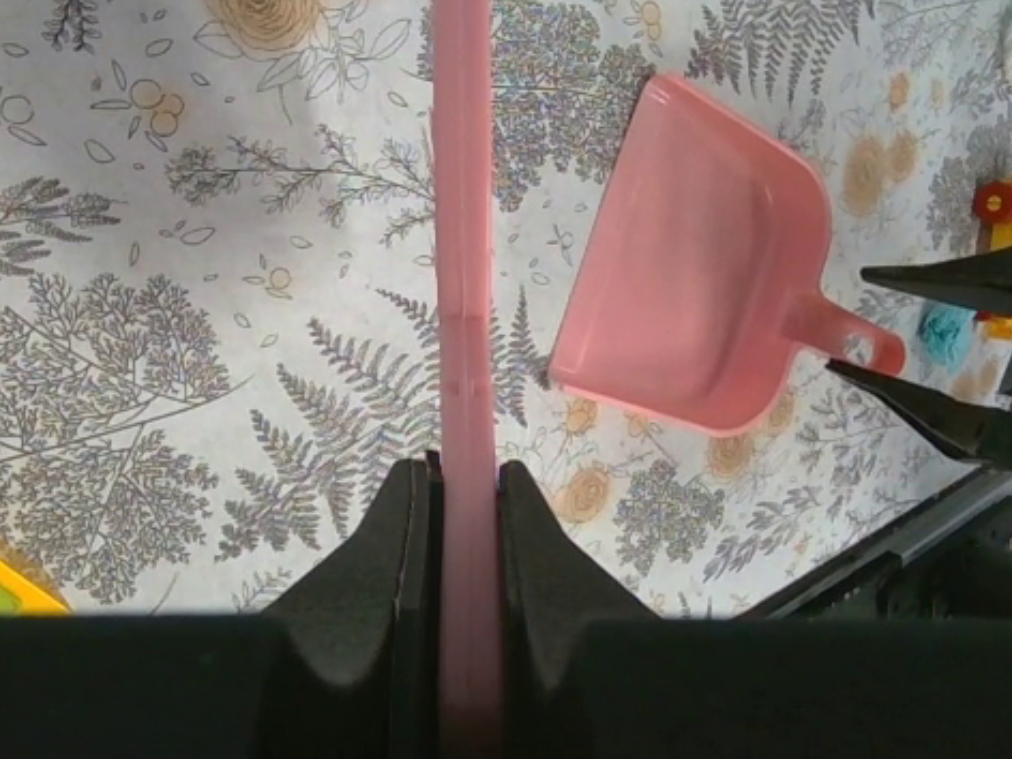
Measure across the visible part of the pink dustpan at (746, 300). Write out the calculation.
True span: about 14.7 cm
Edges: (704, 429), (795, 154)
Span in the image = sqrt((795 - 704)^2 + (429 - 154)^2) = 290 px
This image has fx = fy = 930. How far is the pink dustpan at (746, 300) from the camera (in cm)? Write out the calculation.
Depth = focal length * true span / span in the image = 930 * 14.7 / 290 = 47.1 cm
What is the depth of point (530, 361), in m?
0.392
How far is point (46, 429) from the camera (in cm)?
27.6
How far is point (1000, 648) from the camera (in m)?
0.034
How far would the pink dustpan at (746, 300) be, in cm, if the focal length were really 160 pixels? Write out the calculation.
Depth = focal length * true span / span in the image = 160 * 14.7 / 290 = 8.1 cm
